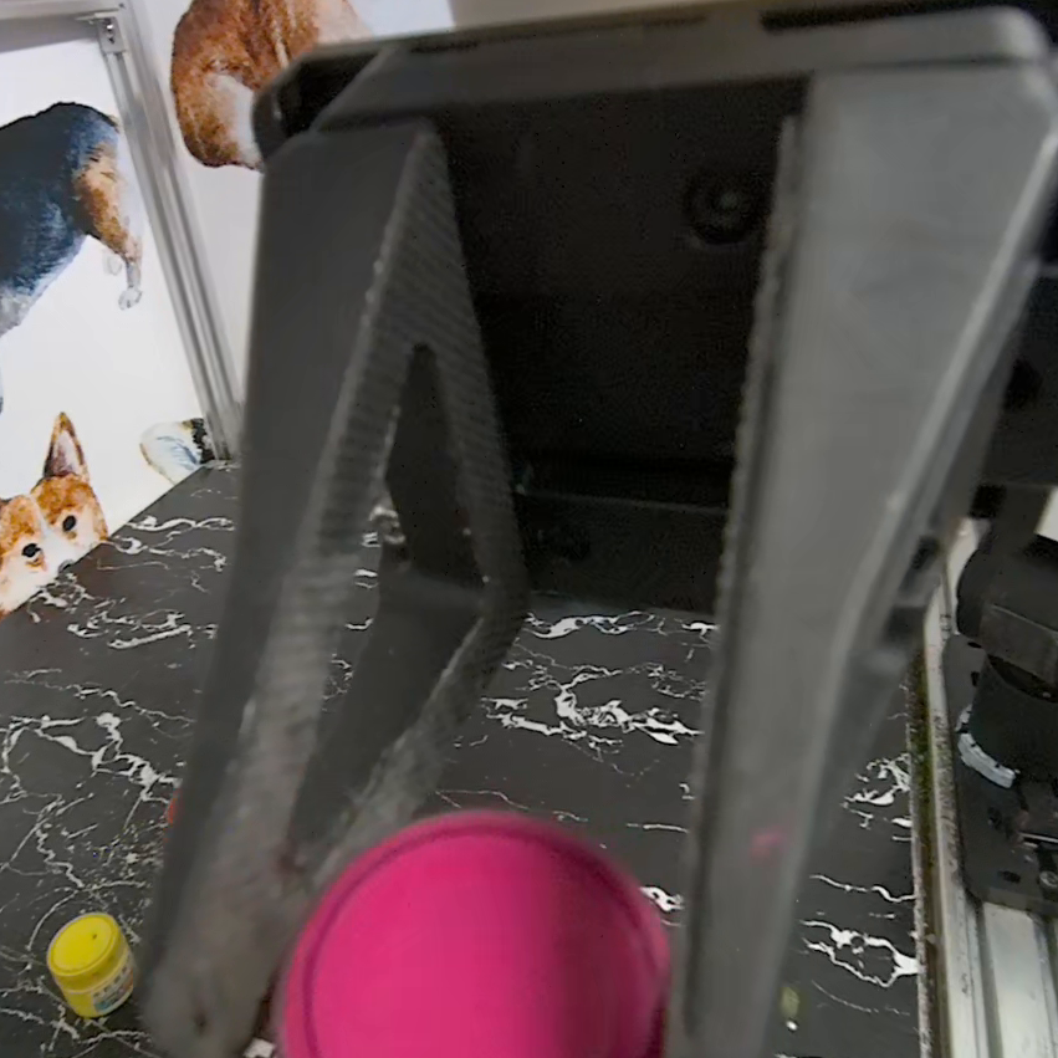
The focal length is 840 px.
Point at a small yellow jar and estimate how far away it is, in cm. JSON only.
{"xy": [92, 964], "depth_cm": 39.7}
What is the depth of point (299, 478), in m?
0.076
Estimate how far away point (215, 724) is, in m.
0.076
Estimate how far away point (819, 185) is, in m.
0.067
